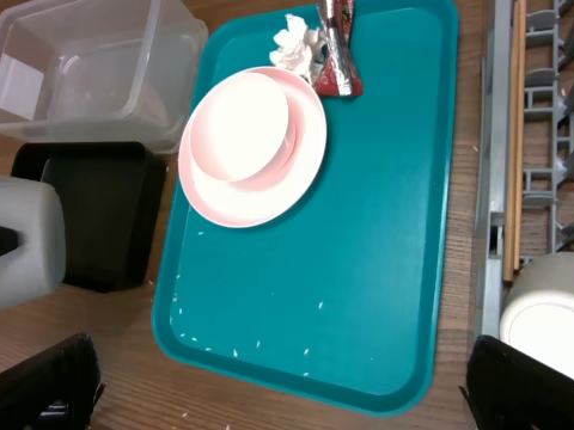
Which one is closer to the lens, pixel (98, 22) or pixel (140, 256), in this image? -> Pixel (140, 256)
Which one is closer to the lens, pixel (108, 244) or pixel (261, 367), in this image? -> Pixel (261, 367)
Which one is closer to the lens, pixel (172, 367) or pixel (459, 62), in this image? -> Pixel (459, 62)
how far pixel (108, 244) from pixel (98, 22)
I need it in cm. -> 31.7 centimeters
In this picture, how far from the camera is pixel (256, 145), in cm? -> 41.5 centimeters
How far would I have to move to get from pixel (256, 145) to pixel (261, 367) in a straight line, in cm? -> 22.9 centimeters
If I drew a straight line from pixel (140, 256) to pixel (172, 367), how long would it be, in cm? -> 13.5 centimeters
